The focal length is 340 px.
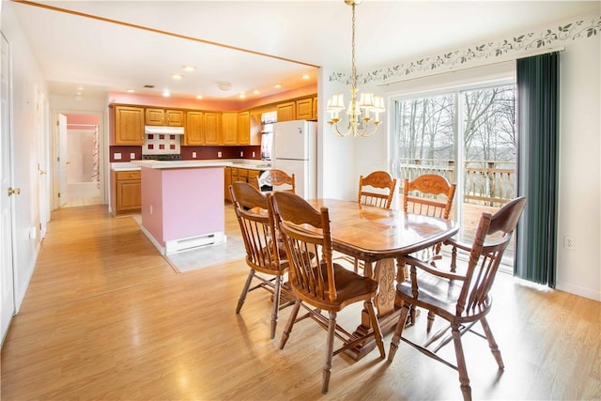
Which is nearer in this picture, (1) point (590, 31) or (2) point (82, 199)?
(1) point (590, 31)

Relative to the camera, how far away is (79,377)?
1.81 meters

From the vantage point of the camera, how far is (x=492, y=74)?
3.38 metres

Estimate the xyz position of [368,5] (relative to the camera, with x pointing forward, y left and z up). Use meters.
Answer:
(2.67, -0.54, 1.55)

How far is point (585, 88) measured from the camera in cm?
280

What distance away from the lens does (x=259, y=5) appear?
8.84 ft

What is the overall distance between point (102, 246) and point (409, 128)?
13.9ft

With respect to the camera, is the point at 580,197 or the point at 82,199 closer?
the point at 580,197

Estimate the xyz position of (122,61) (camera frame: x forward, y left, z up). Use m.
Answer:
(4.37, 2.30, 1.80)

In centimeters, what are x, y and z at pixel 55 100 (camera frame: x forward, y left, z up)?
(662, 480, 197)

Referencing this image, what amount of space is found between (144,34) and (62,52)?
1.33m

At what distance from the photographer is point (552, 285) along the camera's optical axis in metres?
3.03

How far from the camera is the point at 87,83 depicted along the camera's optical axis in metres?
5.54

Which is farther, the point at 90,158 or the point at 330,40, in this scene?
the point at 90,158

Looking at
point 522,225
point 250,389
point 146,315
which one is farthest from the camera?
point 522,225

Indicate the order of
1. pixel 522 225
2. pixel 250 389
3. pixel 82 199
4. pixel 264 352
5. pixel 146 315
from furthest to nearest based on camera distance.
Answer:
pixel 82 199
pixel 522 225
pixel 146 315
pixel 264 352
pixel 250 389

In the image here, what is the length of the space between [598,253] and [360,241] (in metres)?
2.37

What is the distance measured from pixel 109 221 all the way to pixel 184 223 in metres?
2.45

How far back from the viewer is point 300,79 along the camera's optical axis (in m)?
5.40

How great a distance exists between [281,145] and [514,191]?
319 cm

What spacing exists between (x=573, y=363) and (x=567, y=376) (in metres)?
0.15

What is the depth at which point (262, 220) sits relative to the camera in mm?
2115

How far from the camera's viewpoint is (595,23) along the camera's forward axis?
2725mm
